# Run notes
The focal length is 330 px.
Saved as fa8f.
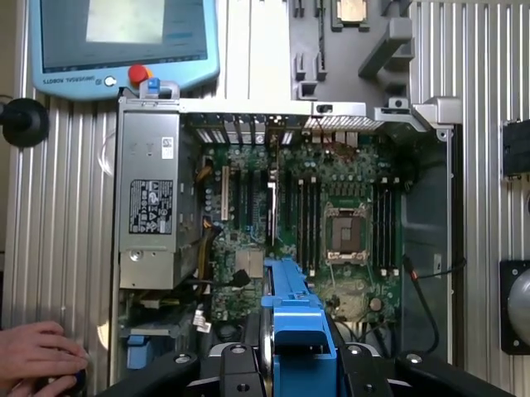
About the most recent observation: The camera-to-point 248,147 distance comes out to 21.2 inches.
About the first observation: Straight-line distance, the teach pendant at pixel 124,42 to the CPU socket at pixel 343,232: 18.6 inches.
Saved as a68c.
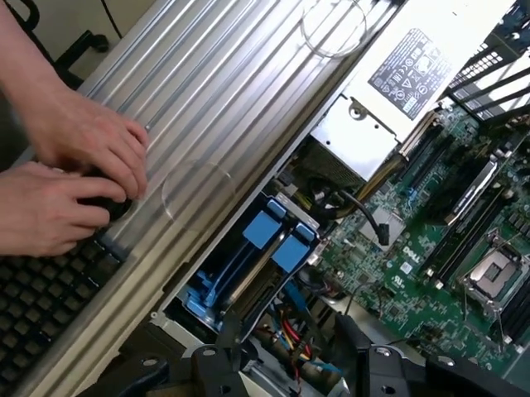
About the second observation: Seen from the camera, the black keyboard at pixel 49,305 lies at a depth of 14.9 inches.
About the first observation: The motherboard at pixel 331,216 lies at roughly 21.0 inches from the camera.
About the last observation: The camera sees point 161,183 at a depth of 16.8 inches.
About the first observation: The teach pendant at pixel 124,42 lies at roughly 20.6 inches from the camera.
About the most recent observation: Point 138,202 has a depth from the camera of 16.7 inches.
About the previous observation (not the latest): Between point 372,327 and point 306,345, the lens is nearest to point 306,345.
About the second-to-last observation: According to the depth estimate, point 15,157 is 21.8 inches from the camera.
